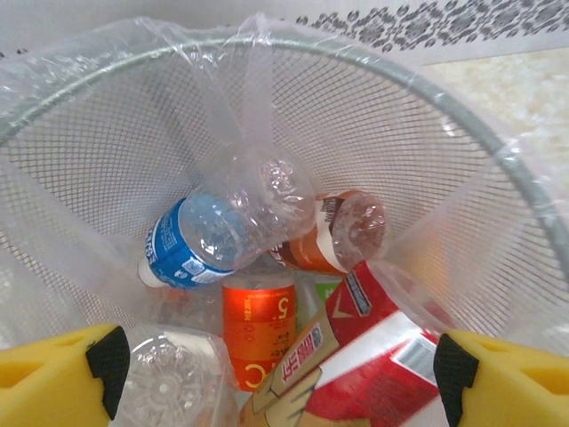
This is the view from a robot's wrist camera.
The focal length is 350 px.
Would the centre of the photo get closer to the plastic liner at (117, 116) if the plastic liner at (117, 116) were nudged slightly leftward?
No.
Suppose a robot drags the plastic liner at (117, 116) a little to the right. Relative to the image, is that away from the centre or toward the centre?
Toward the centre.
